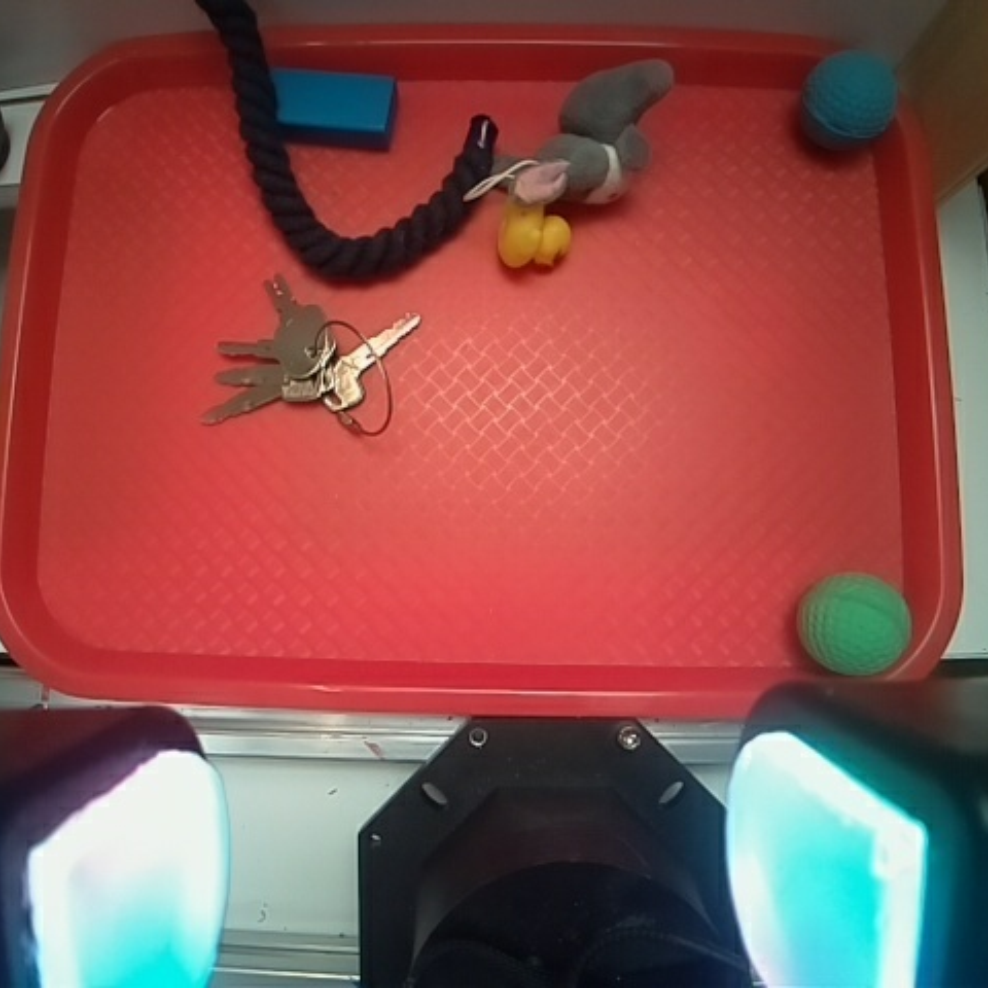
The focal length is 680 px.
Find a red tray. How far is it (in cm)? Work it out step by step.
Pixel: (653, 513)
Edges: (1, 372), (947, 372)
Size in the image = 947 - 1 = 946 px
Actual size ≈ 42.6 cm
Distance = focal length × actual size / size in the image = 680 × 42.6 / 946 = 30.6 cm
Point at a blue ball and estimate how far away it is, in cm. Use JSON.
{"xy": [847, 97], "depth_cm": 27.7}
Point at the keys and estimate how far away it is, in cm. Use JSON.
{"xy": [297, 365], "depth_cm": 30.7}
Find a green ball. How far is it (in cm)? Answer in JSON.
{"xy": [855, 626], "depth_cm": 27.2}
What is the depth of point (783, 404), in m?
0.302
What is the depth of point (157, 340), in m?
0.316
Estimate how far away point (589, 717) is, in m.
0.283
